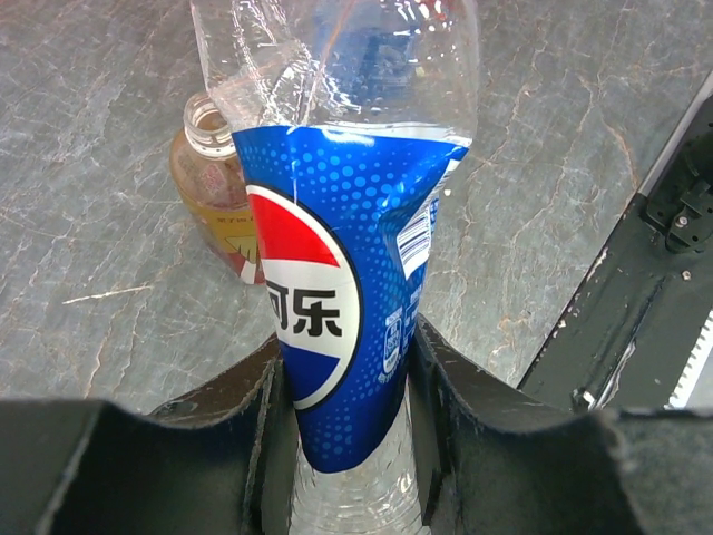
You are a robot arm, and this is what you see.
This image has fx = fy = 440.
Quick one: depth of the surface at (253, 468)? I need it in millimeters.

Around 65 mm.

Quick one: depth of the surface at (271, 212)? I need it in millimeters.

Around 94 mm.

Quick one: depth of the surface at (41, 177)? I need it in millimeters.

Around 374 mm.

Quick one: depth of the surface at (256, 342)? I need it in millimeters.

Around 354 mm.

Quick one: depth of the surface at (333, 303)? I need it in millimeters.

Around 95 mm.

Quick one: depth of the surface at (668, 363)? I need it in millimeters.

Around 387 mm.

